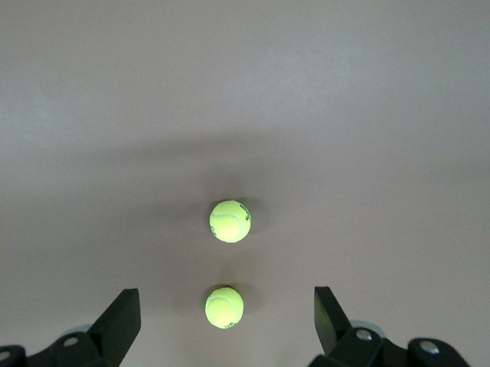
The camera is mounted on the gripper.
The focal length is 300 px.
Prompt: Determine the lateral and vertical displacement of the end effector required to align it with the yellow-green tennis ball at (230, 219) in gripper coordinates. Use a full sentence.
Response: In the gripper frame, pointing the fingers straight at the yellow-green tennis ball at (230, 219) calls for a shift of 1.1 centimeters to the left and 2.9 centimeters down.

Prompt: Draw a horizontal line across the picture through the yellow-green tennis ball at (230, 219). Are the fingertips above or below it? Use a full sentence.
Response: In the picture, the fingertips are below the yellow-green tennis ball at (230, 219).

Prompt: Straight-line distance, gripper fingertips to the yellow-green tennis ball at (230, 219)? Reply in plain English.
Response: Straight-line range from the fingertips to the yellow-green tennis ball at (230, 219): 29.8 centimeters.

